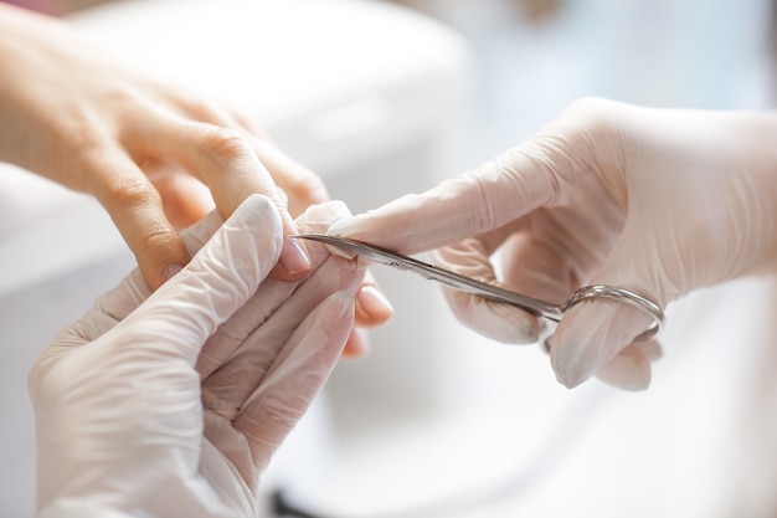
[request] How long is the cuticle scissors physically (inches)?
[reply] 3.5
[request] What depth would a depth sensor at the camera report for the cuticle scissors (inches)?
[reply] 13.0
